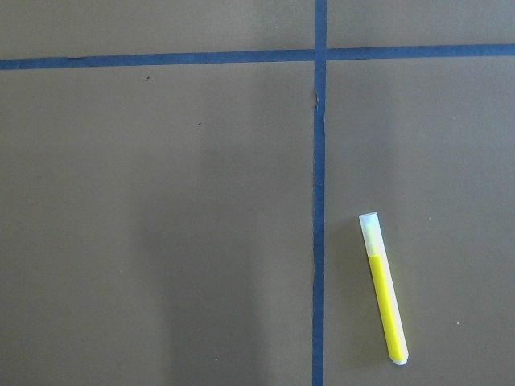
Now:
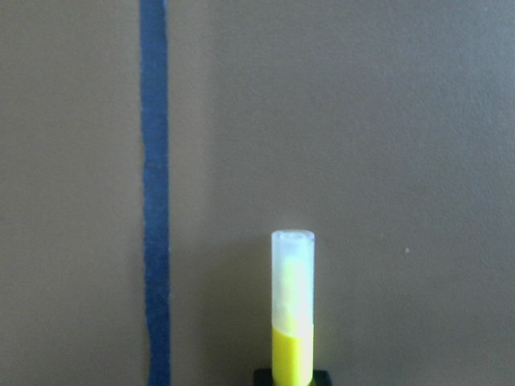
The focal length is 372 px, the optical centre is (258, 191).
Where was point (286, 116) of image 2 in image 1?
[373, 162]
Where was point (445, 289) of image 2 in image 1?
[448, 237]
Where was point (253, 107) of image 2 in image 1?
[359, 159]
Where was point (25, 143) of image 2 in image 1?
[262, 177]
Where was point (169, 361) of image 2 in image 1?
[322, 274]
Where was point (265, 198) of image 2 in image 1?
[365, 197]
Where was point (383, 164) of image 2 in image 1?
[416, 182]
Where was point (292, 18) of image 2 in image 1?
[375, 124]
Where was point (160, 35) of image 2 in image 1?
[320, 132]
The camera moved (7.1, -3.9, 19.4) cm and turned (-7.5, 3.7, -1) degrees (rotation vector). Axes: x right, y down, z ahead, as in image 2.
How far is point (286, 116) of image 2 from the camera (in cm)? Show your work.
Same point in image 1: (373, 162)
Lens distortion: small
Without the rotation = (373, 162) rotated by (7.5, -3.7, 1) degrees = (350, 115)
Parallax in x = 350 - 286 = 64 px
Pixels from centre = 350 - 258 = 92 px
Depth = (focal length * move right - pixels from centre * move ahead) / parallax = (372 * 7.1 - 92 * 19.4) / 64 = (2641.2 - 1784.8) / 64 = 856.4 / 64 = 13.4 cm
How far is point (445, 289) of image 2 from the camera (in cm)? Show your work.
Same point in image 1: (448, 237)
Lens distortion: small
Without the rotation = (448, 237) rotated by (7.5, -3.7, 1) degrees = (417, 190)
Parallax in y = 190 - 289 = -99 px
Pixels from centre = 190 - 191 = -1 px
Depth = (focal length * move down - pixels from centre * move ahead) / parallax = (372 * (-3.9) - (-1) * 19.4) / (-99) = (-1450.8 - (-19.4)) / (-99) = -1431.4 / (-99) = 14.5 cm
